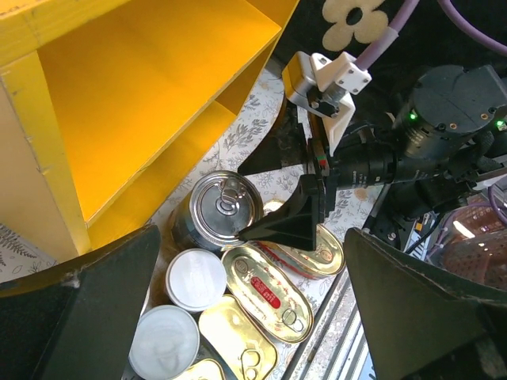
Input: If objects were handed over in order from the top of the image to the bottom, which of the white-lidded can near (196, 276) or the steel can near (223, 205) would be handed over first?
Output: the steel can
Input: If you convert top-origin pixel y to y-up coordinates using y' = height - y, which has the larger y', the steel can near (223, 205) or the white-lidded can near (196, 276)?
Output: the steel can
